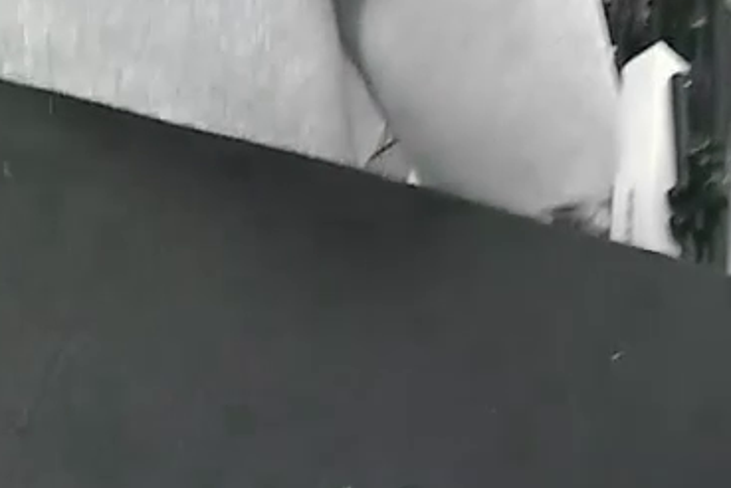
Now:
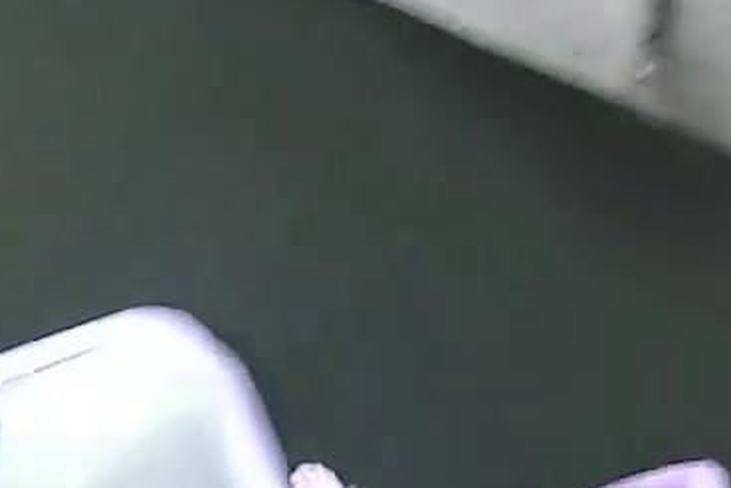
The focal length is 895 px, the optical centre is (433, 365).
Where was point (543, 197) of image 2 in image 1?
[246, 253]
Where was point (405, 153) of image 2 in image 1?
[101, 233]
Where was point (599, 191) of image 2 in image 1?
[300, 239]
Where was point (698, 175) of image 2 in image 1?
[393, 210]
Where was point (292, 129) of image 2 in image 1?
out of view
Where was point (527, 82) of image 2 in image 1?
[218, 149]
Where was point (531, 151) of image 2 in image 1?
[229, 212]
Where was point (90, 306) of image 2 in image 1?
out of view
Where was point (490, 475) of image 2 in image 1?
out of view
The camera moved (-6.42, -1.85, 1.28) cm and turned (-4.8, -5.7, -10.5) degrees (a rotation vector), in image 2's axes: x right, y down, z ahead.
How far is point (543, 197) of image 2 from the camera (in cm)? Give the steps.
Match in image 1: (246, 253)
Lens distortion: small
Corrected for the turn = (246, 253) rotated by (4.8, 5.7, 10.5) degrees = (365, 154)
Shift in x = 365 - 543 = -178 px
Pixels from centre = 365 - 433 = -68 px
Depth = (focal length × move right - pixels from centre × move ahead) / shift = (895 × (-6.42) - (-68) × 1.28) / (-178) = (-5745.9 - (-87.04)) / (-178) = -5658.86 / (-178) = 31.8 cm
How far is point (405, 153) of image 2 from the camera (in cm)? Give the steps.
Match in image 1: (101, 233)
Lens distortion: small
Corrected for the turn = (101, 233) rotated by (4.8, 5.7, 10.5) degrees = (229, 111)
Shift in x = 229 - 405 = -176 px
Pixels from centre = 229 - 433 = -204 px
Depth = (focal length × move right - pixels from centre × move ahead) / shift = (895 × (-6.42) - (-204) × 1.28) / (-176) = (-5745.9 - (-261.12)) / (-176) = -5484.78 / (-176) = 31.2 cm
